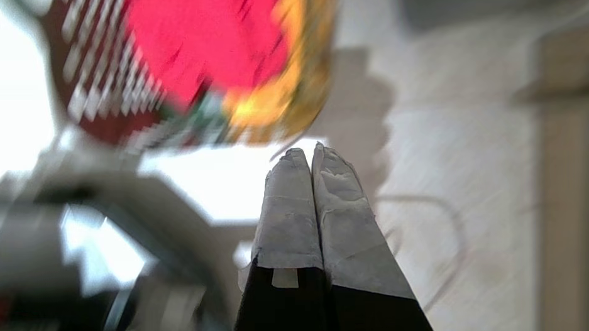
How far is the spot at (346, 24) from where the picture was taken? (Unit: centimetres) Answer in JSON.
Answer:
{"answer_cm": 68.2}
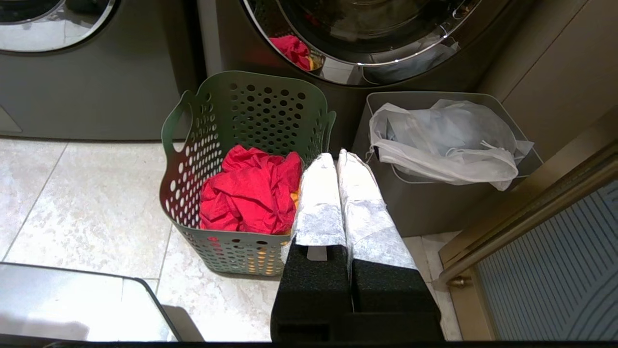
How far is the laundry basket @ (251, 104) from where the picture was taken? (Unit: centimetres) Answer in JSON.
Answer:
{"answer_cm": 75.8}
